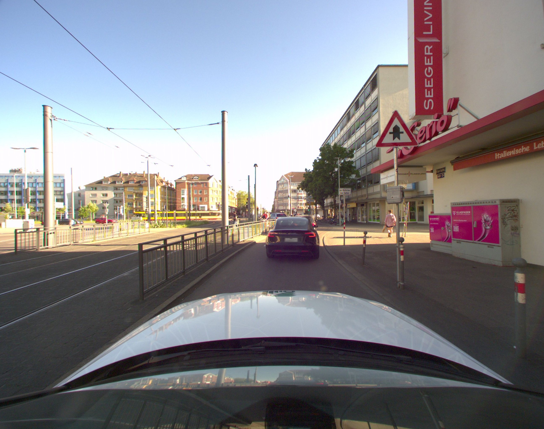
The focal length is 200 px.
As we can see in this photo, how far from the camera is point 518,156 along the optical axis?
5.23 metres

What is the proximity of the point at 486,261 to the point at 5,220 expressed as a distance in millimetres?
60295

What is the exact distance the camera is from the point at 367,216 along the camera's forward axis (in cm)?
2897

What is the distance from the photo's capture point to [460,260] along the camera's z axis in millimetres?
5958

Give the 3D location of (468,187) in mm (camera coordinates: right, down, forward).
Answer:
(6248, -815, 6597)

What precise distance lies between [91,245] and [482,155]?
1600cm

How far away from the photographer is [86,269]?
5484mm

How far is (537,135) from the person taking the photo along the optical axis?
178 inches

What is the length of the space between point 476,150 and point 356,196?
90.3 feet

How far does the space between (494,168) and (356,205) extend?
27.9 metres

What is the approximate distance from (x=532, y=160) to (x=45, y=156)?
680 inches

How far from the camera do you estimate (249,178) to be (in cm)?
2630

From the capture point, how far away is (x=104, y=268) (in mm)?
5588

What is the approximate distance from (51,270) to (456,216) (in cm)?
1183

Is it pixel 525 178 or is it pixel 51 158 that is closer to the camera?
pixel 525 178

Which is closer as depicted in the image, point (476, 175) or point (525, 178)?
point (525, 178)

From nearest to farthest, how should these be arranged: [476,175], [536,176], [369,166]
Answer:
[536,176], [476,175], [369,166]

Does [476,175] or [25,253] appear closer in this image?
[476,175]

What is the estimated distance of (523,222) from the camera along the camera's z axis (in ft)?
16.9

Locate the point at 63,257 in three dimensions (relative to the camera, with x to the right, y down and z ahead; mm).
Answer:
(-7576, 1569, 7256)

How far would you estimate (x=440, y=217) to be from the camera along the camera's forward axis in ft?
23.7

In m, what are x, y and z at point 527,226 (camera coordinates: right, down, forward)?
(6.28, 0.32, 5.08)

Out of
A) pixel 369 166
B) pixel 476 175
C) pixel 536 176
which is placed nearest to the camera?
pixel 536 176
